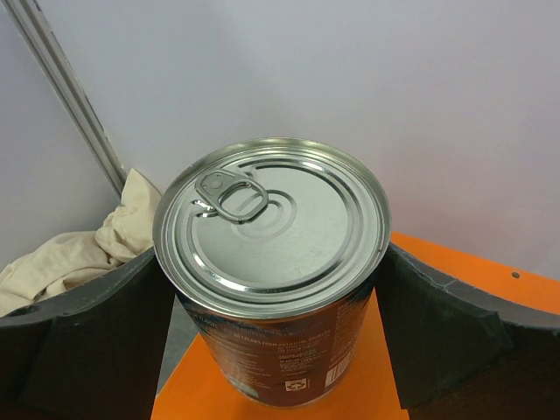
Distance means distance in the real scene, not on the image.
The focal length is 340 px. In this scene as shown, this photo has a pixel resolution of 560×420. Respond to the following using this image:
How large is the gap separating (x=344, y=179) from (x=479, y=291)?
5.8 cm

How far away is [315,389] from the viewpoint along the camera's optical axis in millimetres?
150

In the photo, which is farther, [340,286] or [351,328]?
[351,328]

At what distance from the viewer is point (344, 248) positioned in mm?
113

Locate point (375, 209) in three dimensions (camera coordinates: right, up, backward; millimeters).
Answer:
(33, 1, -119)

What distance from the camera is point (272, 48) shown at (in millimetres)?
341

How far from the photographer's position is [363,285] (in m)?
0.107

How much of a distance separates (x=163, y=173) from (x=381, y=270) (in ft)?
1.905

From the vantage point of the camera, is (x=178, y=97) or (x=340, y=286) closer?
(x=340, y=286)

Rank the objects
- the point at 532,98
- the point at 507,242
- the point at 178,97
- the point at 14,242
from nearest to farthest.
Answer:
the point at 532,98 < the point at 507,242 < the point at 178,97 < the point at 14,242

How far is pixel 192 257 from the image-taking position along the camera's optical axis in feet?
0.373

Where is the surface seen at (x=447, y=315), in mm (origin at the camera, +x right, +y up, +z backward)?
(41, -26, -83)

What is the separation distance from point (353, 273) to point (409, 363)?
34 millimetres

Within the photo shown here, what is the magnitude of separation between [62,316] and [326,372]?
4.13 inches

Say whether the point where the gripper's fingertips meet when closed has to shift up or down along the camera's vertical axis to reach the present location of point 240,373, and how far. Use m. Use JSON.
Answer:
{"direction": "down", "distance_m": 0.048}

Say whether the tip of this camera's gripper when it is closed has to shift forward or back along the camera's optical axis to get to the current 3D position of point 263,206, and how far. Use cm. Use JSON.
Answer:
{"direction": "back", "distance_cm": 2.8}

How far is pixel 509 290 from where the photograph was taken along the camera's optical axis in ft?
0.715

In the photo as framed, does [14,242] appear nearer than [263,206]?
No

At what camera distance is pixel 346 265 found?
0.109 meters

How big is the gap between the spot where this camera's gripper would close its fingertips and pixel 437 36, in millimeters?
220

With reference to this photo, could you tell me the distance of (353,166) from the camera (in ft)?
0.431

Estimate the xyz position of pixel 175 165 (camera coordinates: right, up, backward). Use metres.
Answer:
(-0.184, 0.080, -0.601)

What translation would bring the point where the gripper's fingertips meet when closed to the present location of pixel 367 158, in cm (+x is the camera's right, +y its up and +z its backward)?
(9.7, 7.4, -22.5)

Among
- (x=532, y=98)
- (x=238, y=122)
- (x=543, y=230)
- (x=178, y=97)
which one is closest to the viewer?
(x=532, y=98)

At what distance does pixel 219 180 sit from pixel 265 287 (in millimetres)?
45

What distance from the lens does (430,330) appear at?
3.62 inches

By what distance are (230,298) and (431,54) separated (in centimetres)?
26.0
